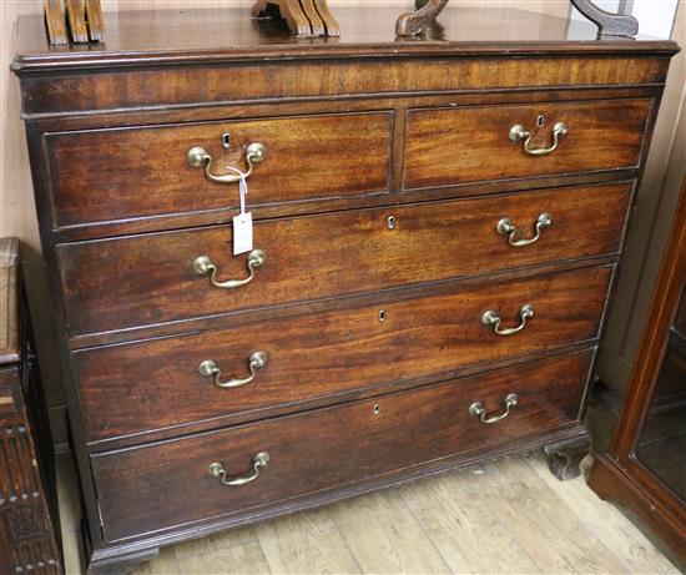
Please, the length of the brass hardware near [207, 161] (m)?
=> 0.12 metres
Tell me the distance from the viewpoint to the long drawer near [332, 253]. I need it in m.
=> 1.98 metres
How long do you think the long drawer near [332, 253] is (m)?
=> 0.99 metres
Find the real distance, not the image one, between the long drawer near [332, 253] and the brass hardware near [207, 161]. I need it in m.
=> 0.30 metres
